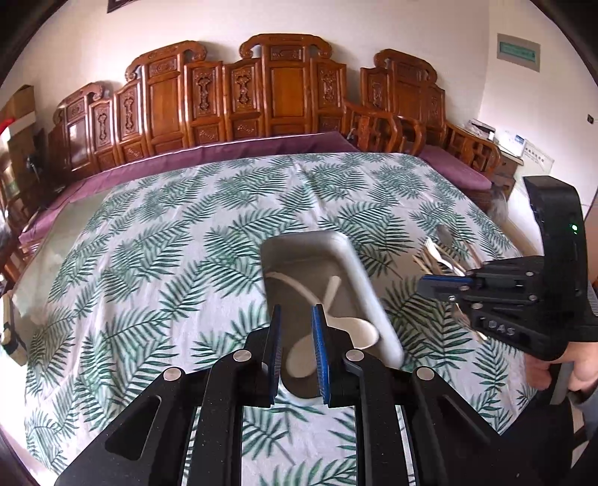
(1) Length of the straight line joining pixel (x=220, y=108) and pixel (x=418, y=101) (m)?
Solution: 1.274 metres
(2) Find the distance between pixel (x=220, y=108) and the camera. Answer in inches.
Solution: 40.4 inches
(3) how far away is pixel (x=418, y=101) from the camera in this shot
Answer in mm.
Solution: 1152 millimetres
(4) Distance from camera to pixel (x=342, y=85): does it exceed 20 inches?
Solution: yes
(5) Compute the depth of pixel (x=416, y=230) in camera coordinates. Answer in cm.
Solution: 41.8 centimetres
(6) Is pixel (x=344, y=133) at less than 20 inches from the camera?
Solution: no
